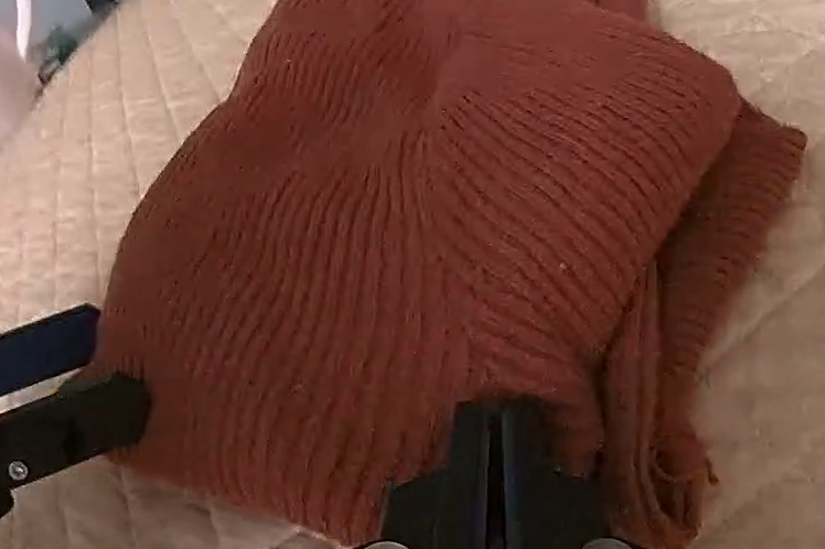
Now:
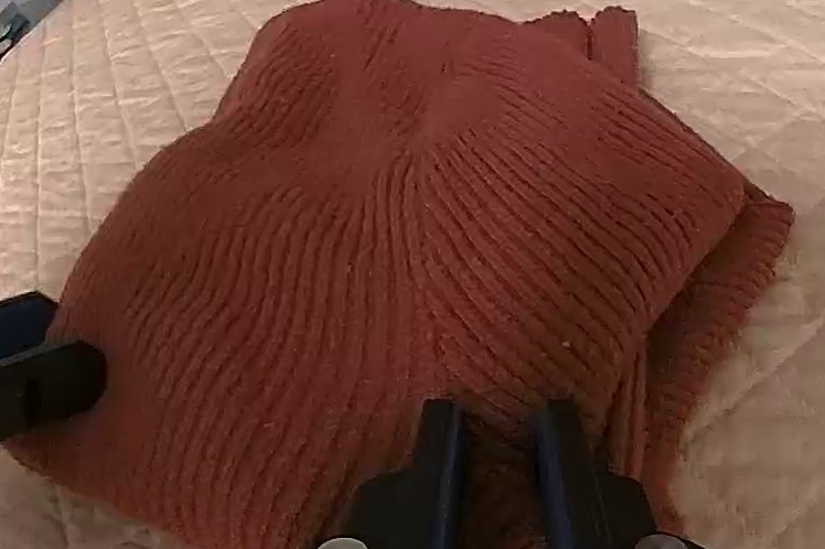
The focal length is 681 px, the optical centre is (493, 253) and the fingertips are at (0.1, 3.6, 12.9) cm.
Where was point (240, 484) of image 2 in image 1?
[277, 447]
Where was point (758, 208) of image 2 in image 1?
[770, 134]
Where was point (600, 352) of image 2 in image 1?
[604, 279]
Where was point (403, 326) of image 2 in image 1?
[411, 280]
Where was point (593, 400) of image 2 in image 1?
[598, 329]
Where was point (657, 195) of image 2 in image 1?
[654, 134]
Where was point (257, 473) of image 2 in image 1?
[291, 436]
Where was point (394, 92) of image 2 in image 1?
[407, 66]
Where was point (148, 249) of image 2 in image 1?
[181, 241]
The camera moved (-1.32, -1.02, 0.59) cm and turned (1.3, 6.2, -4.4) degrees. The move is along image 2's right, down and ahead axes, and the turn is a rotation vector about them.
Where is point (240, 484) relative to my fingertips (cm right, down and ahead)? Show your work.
Match in image 1: (277, 447)
Lens distortion: too large to triangulate
Depth by eye: about 12.6 cm
Right of the camera: about -5.1 cm
Down from the camera: about 4.7 cm
Offset = (right, down, depth) - fingertips = (-5.1, 4.7, 12.6) - (0.1, 3.6, 12.9) = (-5.2, 1.1, -0.3) cm
Would the fingertips close on that exact spot? no
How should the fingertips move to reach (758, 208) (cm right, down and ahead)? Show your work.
Match in image 1: (770, 134)
Lens distortion: large, but it has little effect on this depth
With the camera's turn undone = (770, 134) rotated by (-1.3, -6.2, 4.4) degrees = (694, 172)
Disparity in x = 694 - 758 = -64 px
Pixels from centre = 694 - 493 = 201 px
Depth = (focal length * move right - pixels from centre * move ahead) / disparity = (681 * (-1.32) - 201 * 0.59) / (-64) = (-898.92 - 118.59) / (-64) = -1017.51 / (-64) = 15.9 cm
Right of the camera: about 6.5 cm
Down from the camera: about -1.1 cm
Offset = (right, down, depth) - fingertips = (6.5, -1.1, 15.9) - (0.1, 3.6, 12.9) = (6.4, -4.7, 3.0) cm
Would the fingertips close on that exact spot? no
